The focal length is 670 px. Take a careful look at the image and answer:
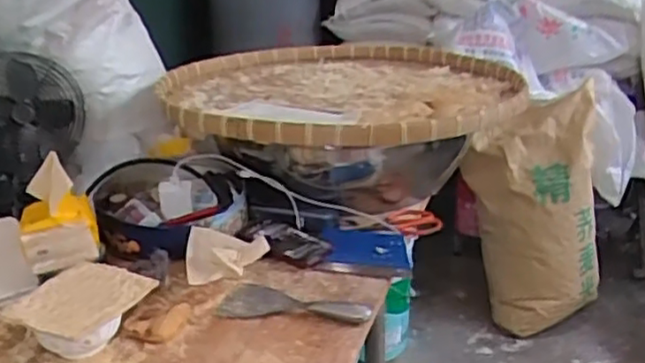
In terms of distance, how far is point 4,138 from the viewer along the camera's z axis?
4.078 feet

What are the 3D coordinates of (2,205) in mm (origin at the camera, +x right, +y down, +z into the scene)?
(-617, 47, 1297)

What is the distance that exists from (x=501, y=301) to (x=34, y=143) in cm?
119.2

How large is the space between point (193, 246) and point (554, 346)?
109.4 cm

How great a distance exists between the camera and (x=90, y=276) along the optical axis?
3.083ft

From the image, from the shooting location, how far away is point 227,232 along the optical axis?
1156 millimetres

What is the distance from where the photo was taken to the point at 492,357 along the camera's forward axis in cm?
171.3

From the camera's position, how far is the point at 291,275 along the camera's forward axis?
1.05m

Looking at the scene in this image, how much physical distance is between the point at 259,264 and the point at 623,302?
127.9 centimetres

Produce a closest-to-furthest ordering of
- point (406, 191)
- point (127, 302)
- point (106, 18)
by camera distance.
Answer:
1. point (127, 302)
2. point (406, 191)
3. point (106, 18)

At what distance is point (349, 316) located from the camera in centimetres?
92.7

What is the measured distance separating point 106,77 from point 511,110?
83.3 centimetres

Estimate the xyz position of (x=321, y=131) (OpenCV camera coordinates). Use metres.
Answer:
(-0.002, -0.076, 1.022)

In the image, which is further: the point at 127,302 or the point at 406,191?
the point at 406,191

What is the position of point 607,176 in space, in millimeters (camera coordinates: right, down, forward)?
(739, -13, 1747)

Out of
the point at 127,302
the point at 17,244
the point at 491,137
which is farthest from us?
the point at 491,137

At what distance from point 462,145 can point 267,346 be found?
1.849ft

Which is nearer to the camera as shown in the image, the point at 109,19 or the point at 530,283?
the point at 109,19

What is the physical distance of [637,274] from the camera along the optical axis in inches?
79.82

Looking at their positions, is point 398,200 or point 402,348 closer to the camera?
point 398,200

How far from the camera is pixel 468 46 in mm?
1616

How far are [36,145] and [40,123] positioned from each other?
0.142 feet

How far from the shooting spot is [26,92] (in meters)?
1.33
